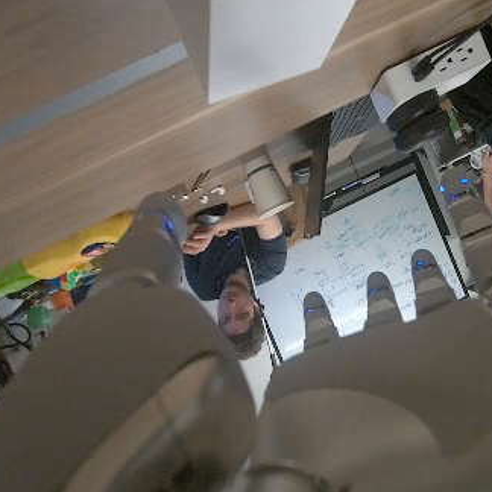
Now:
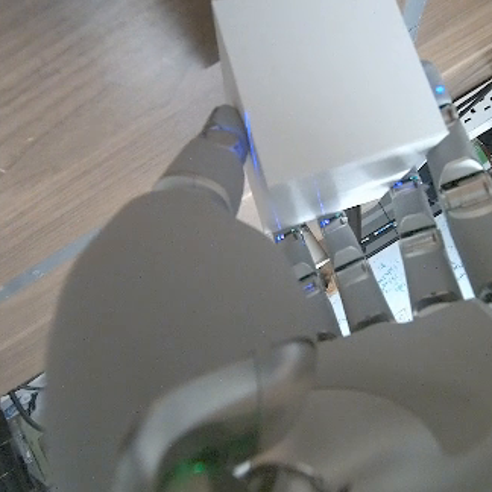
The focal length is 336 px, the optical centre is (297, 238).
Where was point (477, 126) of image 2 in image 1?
[452, 77]
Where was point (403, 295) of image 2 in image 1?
[361, 252]
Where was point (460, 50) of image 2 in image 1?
out of view
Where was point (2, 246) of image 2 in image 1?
out of view
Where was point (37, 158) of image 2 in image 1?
out of view
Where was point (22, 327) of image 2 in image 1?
out of view
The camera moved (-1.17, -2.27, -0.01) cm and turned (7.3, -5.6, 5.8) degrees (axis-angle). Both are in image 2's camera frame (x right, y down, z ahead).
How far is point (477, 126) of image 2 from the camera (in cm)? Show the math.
In image 1: (452, 77)
Lens distortion: small, but non-square pixels can throw off triangulation
Estimated depth ~ 45.4 cm
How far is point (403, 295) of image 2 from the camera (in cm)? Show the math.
In image 1: (361, 252)
Lens distortion: small
Without the rotation = (361, 252) rotated by (-7.3, 5.6, -5.8) degrees = (400, 288)
Disparity in y = 288 - 295 = -7 px, too small to triangulate
Estimated depth ~ 193.1 cm
